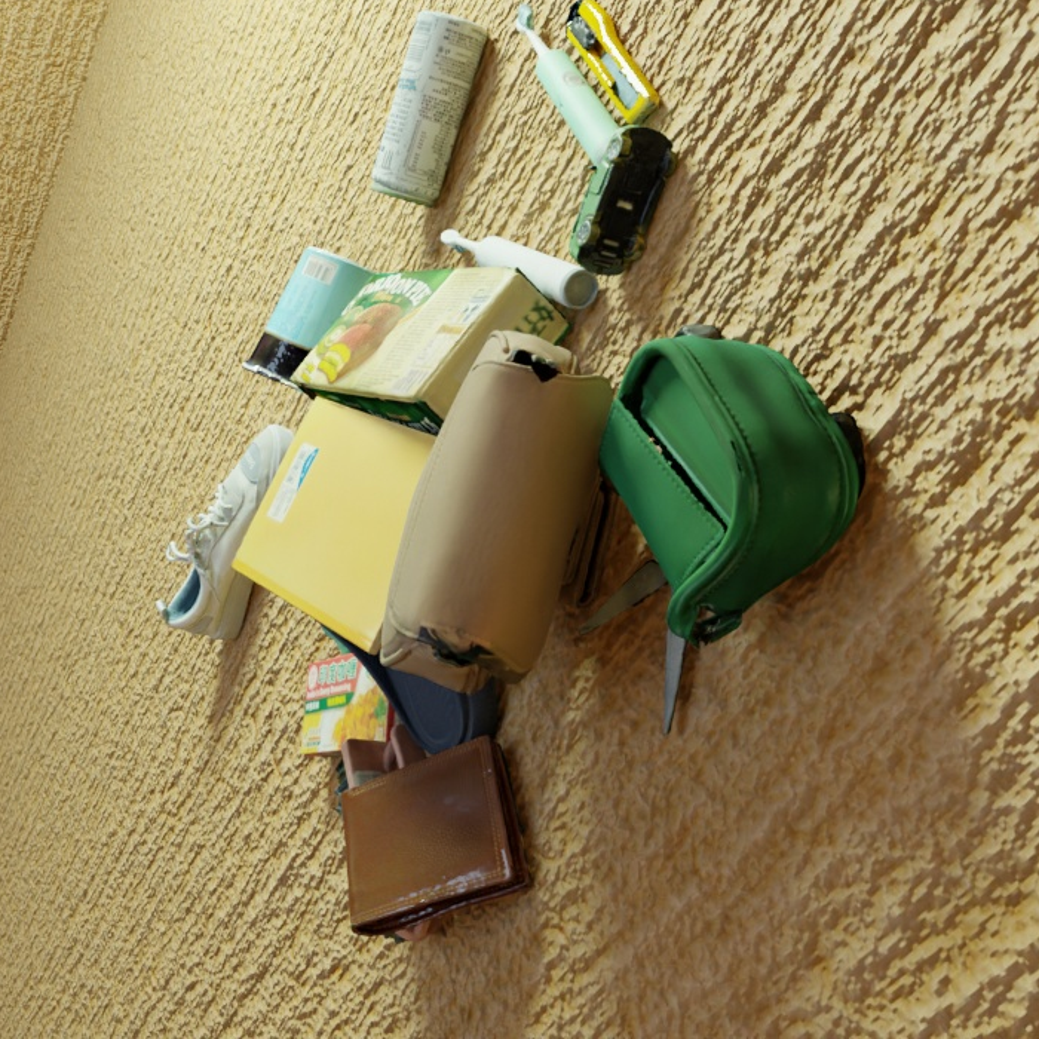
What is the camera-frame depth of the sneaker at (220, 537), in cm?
135.0
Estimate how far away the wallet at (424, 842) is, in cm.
87.0
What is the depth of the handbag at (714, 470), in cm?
66.5
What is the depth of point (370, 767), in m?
0.899
